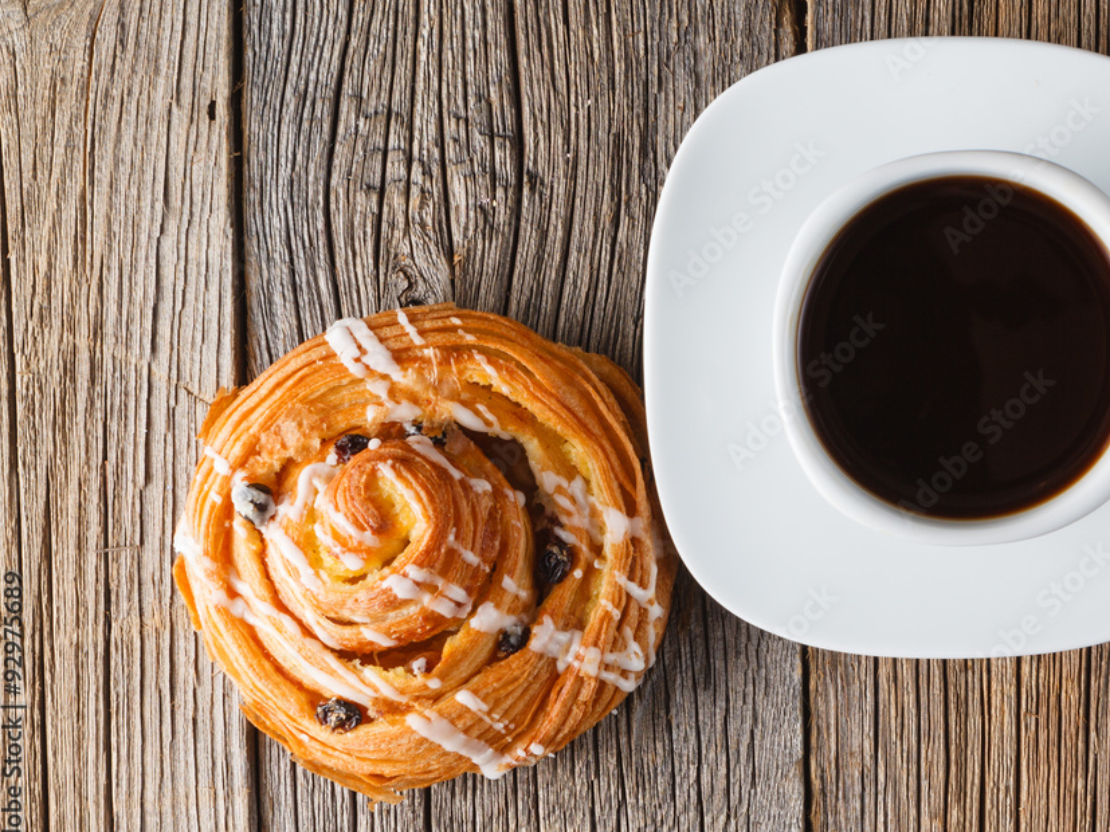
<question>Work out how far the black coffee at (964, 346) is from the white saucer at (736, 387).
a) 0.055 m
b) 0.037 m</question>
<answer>a) 0.055 m</answer>
